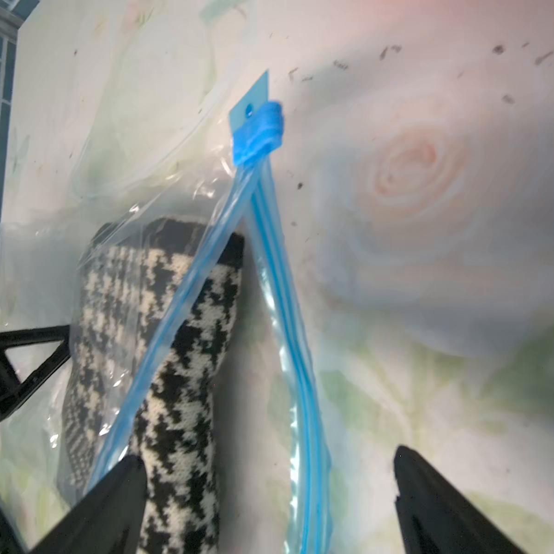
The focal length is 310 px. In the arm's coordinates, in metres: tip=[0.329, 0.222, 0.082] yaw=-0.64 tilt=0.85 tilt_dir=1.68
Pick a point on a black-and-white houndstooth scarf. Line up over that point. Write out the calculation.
Black-and-white houndstooth scarf: at (132, 272)
Where the gripper would land: (351, 412)
Error right in the image ≈ -0.112 m
Error up in the image ≈ 0.067 m
Image right, in the arm's axes = (cos(yaw), sin(yaw)) = (cos(-0.64), sin(-0.64)) = (0.802, -0.597)
Image up, in the arm's axes = (-sin(yaw), cos(yaw)) = (0.597, 0.802)
Move = error right × image right + error up × image up = -0.112 × (0.802, -0.597) + 0.067 × (0.597, 0.802) = (-0.050, 0.121) m
Target = tip + move = (0.329, 0.222) + (-0.050, 0.121) = (0.279, 0.343) m
Distance to move = √((-0.050)² + 0.121²) = 0.131 m
Lined up before moving (within 0.02 m)? 0.131 ≥ 0.02, so no
